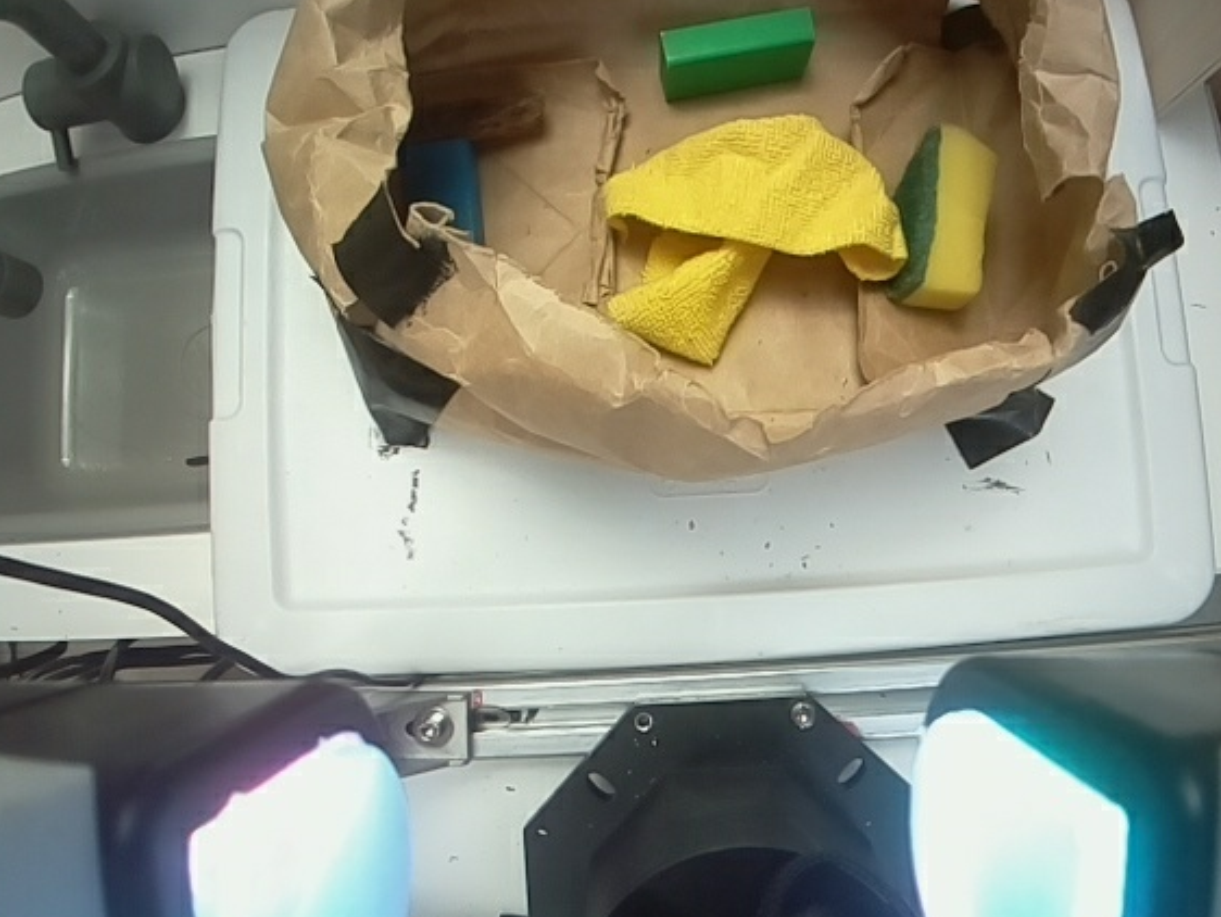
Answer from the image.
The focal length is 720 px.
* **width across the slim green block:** 26 mm
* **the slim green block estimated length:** 62 mm
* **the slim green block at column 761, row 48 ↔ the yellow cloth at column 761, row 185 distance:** 67 mm
